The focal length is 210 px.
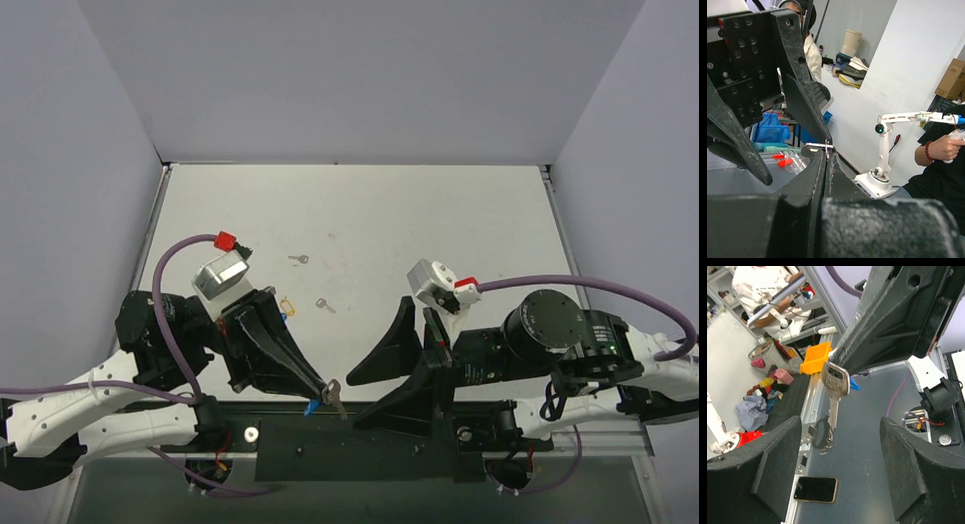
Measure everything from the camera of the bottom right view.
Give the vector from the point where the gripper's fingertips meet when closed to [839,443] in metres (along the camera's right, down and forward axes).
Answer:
(0.008, 0.148, 0.583)

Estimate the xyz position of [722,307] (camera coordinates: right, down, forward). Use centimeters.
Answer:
(-138.0, -106.2, 260.0)

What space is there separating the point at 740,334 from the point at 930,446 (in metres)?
2.986

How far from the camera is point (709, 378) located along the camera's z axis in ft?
7.246

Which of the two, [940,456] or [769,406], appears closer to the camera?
[940,456]

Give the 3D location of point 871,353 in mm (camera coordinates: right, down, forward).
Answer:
(27, -32, 159)

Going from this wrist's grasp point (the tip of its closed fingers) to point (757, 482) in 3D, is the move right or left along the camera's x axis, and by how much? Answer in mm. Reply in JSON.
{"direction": "left", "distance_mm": 30}

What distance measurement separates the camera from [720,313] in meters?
2.528

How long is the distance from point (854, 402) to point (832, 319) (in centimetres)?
31.3

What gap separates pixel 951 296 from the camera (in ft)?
0.506

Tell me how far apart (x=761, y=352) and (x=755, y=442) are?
2.842 meters

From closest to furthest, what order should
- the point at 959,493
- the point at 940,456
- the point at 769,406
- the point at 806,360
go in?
the point at 959,493 < the point at 940,456 < the point at 806,360 < the point at 769,406

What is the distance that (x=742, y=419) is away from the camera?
2.368 metres

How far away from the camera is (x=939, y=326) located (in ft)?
0.531

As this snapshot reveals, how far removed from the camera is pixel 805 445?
2.646 ft

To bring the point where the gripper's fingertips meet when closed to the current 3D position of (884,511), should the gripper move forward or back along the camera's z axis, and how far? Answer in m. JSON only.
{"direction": "forward", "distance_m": 0.387}

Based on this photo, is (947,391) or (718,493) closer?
(718,493)

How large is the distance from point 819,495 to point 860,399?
36.0 cm

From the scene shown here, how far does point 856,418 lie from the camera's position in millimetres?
761

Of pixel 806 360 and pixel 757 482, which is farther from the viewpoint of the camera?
pixel 806 360

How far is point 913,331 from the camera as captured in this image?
0.551ft

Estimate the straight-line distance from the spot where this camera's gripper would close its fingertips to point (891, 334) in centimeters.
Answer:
7.7

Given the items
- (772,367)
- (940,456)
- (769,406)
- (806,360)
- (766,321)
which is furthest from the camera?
(772,367)

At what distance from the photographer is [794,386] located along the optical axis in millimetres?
2567

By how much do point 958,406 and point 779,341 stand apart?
1.164 metres

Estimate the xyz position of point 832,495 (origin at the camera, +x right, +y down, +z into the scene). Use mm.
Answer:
(-8, 294, 617)

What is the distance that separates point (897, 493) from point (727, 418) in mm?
2502
